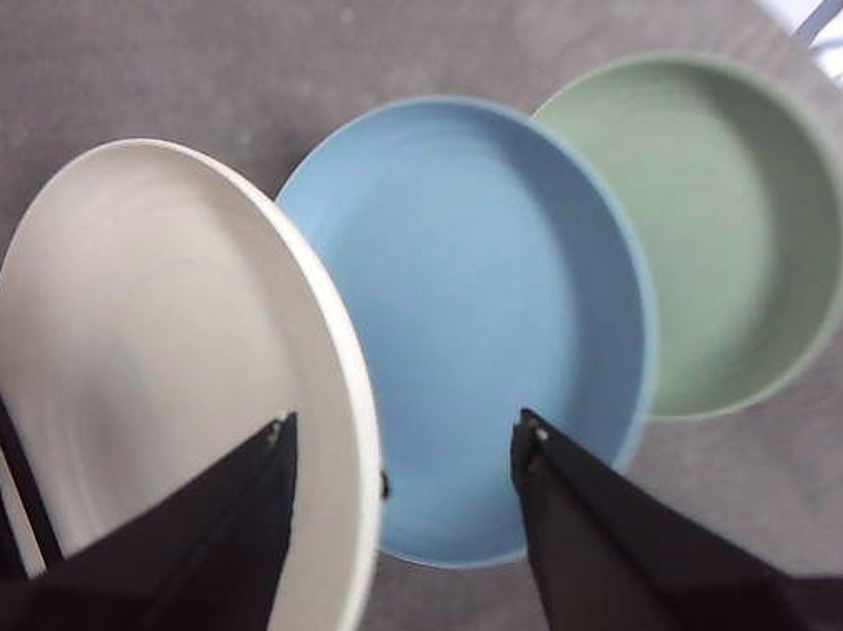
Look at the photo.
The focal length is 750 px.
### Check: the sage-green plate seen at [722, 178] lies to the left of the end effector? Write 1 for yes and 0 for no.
0

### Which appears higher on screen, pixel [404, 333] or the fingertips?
Pixel [404, 333] is higher in the shot.

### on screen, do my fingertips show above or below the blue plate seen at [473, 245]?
The fingertips appear below the blue plate seen at [473, 245] in the shot.

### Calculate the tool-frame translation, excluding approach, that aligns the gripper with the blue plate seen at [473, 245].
It's 3.0 centimeters to the right and 3.3 centimeters down.

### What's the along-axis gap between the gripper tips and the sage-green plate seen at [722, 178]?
Something like 29.8 centimeters.

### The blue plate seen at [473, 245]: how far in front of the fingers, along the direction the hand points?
Approx. 21.4 centimeters.

